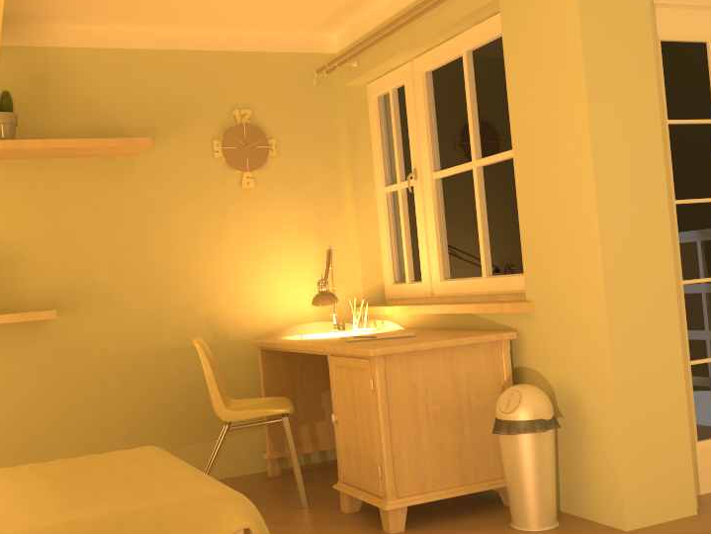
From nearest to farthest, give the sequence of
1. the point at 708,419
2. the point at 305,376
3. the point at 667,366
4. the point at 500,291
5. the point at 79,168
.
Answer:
the point at 667,366
the point at 708,419
the point at 500,291
the point at 79,168
the point at 305,376

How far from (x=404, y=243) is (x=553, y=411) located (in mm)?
1648

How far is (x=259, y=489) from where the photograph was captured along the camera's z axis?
4.30 m

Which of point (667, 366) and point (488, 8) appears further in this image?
point (488, 8)

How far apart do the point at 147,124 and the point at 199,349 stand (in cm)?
134

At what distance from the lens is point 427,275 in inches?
180

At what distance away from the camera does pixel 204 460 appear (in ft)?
15.0

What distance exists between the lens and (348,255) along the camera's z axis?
5019 mm

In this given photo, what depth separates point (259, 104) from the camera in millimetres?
4827

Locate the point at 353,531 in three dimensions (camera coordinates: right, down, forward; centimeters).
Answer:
(-1, 105, 346)

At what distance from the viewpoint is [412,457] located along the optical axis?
3472 millimetres

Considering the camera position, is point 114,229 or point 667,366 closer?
point 667,366

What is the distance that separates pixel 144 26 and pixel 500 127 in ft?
6.30

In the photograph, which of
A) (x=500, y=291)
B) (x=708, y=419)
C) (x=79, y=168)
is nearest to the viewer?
(x=708, y=419)

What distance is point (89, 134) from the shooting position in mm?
4407

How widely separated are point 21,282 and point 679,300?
3011 millimetres

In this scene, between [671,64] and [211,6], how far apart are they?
215 centimetres

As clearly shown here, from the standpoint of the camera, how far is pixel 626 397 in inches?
128

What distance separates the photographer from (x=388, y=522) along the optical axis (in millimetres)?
3402

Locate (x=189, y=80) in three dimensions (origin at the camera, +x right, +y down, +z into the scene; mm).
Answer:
(-890, -998, 4660)

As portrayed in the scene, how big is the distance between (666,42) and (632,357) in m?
1.36

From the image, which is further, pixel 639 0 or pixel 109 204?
pixel 109 204

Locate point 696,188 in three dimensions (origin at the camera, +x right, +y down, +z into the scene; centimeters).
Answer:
(141, -33, 374)
